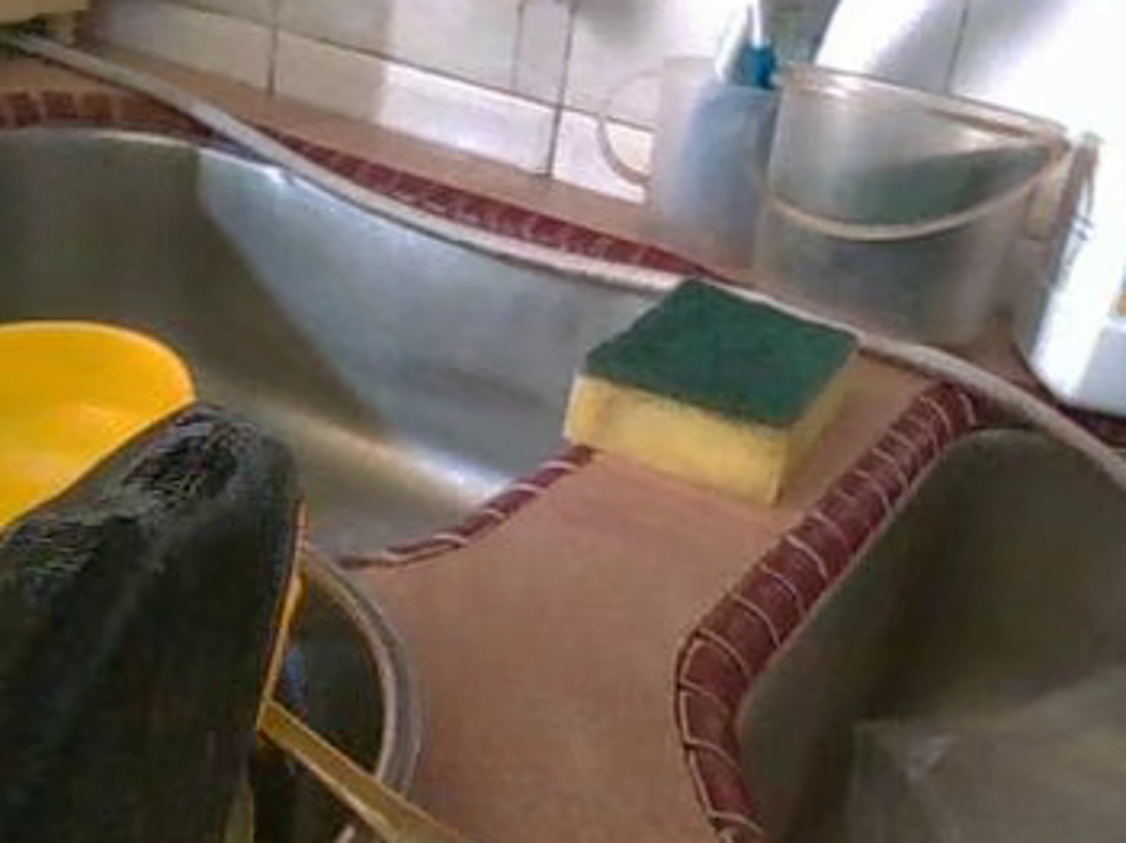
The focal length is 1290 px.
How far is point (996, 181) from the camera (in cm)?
45.3
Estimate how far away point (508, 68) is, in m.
0.655
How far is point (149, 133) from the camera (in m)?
0.653
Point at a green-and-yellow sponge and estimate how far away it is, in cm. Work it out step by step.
Location: (720, 389)
Edge pixels: (597, 347), (824, 425)
Apparent size = √((824 - 597)² + (425 - 347)²) = 240 px
True size ≈ 7.2 cm
Depth = focal length × true size / apparent size = 1290 × 7.2 / 240 = 38.7 cm
